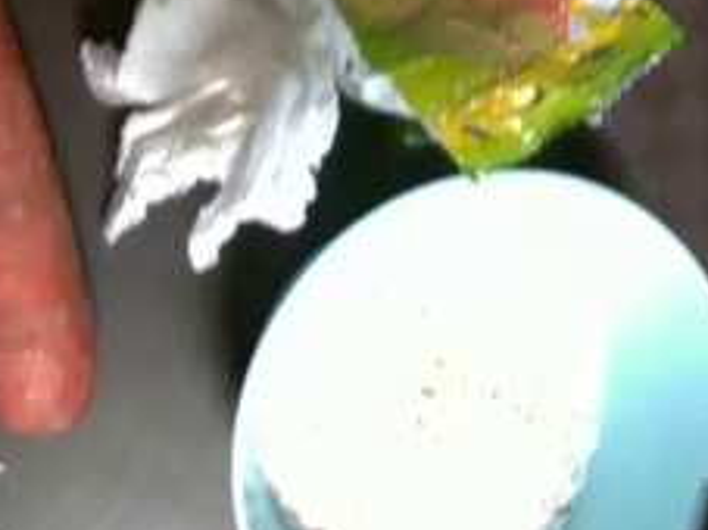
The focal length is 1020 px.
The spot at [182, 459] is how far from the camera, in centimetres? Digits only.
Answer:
25.3
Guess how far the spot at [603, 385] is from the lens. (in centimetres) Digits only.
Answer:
26.6
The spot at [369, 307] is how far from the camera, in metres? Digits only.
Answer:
0.252
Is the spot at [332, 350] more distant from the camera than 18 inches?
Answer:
no
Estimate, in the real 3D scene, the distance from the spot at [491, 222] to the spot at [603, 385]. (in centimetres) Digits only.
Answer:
6.1
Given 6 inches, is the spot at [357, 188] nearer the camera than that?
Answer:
no
